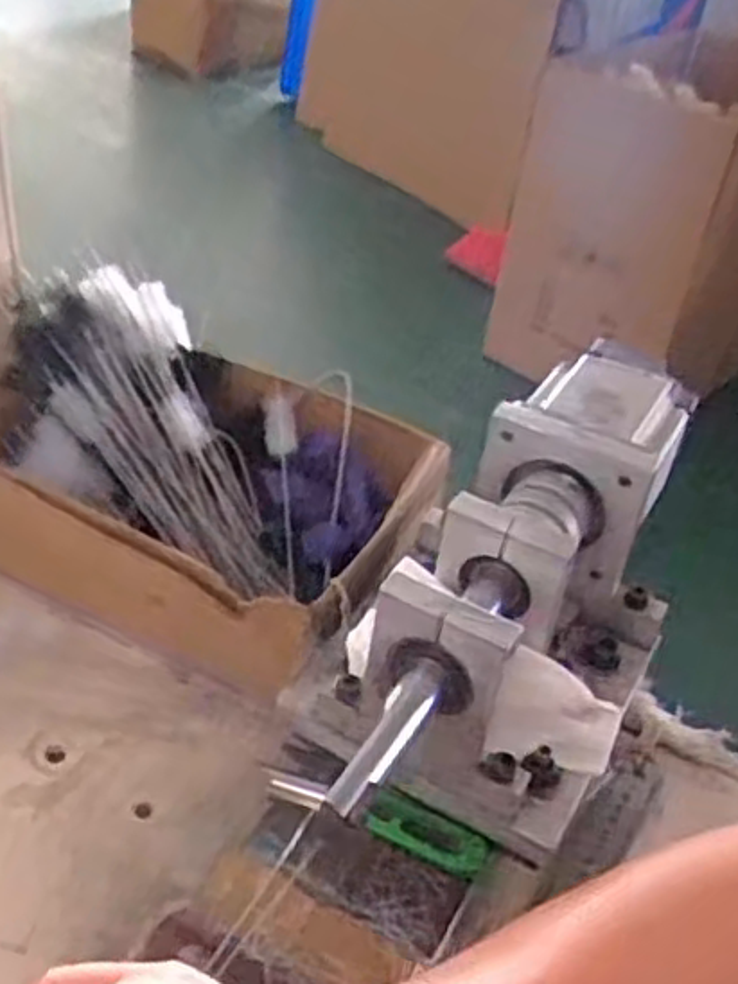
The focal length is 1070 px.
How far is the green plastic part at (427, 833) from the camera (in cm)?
50.5
